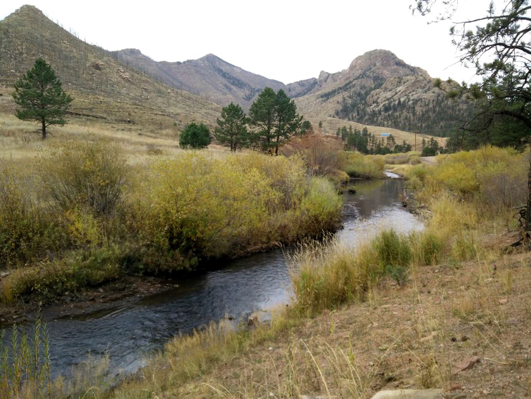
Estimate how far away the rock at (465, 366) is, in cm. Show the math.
Edge pixels: (451, 371), (480, 360)
Physical size ≈ 28.5 cm
Apparent size = √((480 − 451)² + (371 − 360)²) = 31 px
Focal length ≈ 330 px
Depth = focal length × physical size / apparent size = 330 × 28.5 / 31 = 303.4 cm
